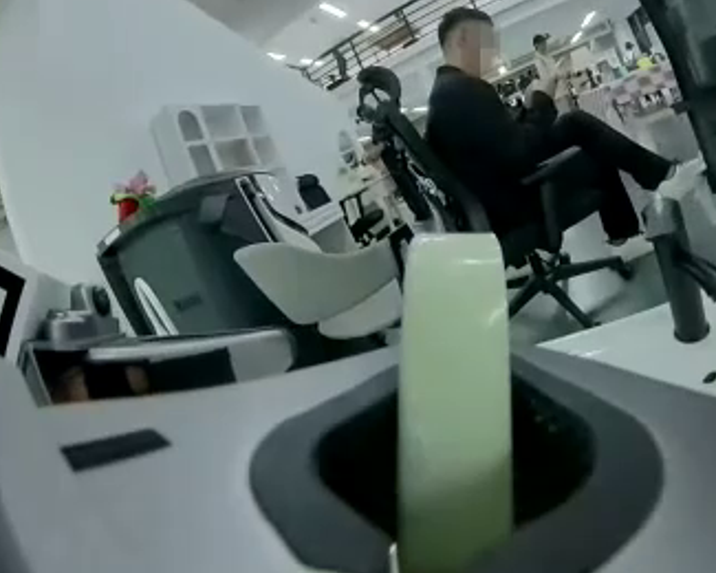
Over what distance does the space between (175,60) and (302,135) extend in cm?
154.7

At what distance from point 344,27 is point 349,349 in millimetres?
7091

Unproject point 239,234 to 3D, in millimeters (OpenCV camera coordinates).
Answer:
(-420, -164, 1202)

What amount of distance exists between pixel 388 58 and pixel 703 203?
6.279m

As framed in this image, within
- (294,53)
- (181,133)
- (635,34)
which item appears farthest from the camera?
(294,53)

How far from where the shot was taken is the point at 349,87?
5.820 meters

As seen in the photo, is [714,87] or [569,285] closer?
[714,87]

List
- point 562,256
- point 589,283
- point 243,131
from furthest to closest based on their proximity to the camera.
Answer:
1. point 243,131
2. point 562,256
3. point 589,283

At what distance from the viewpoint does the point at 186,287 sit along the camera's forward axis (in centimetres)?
114.3

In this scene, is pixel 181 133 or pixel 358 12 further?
pixel 358 12

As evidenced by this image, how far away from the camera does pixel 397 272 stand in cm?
94.4

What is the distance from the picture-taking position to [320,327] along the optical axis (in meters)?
1.219

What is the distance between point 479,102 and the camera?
777 millimetres

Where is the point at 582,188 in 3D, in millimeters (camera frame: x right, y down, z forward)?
(756, -301, 919)

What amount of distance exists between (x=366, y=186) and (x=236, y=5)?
5.181 metres

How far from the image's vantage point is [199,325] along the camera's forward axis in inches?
46.19

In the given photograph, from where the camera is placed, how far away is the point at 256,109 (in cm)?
300.7

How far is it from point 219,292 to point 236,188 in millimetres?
385

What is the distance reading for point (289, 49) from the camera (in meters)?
6.117

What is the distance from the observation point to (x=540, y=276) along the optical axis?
47.07 inches

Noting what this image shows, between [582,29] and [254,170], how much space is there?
650.1 centimetres

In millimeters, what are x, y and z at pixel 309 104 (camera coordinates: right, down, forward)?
(-718, -2174, 3817)

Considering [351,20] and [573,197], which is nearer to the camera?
[573,197]
